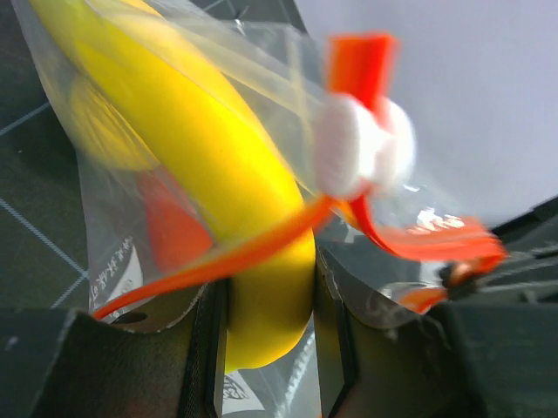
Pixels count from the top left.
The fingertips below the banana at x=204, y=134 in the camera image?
yes
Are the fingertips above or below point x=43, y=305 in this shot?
above
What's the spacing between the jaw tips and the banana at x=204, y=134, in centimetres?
6.8
